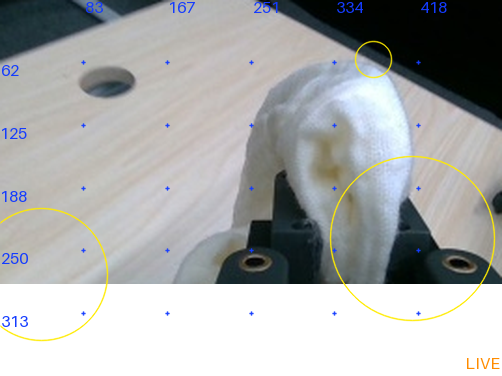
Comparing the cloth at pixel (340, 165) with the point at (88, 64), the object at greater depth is the point at (88, 64).
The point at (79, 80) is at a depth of 41 centimetres.
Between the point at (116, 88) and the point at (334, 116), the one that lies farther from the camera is the point at (116, 88).
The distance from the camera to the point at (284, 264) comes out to 7 centimetres.
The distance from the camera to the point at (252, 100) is 42 centimetres.
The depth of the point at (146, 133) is 37 centimetres.
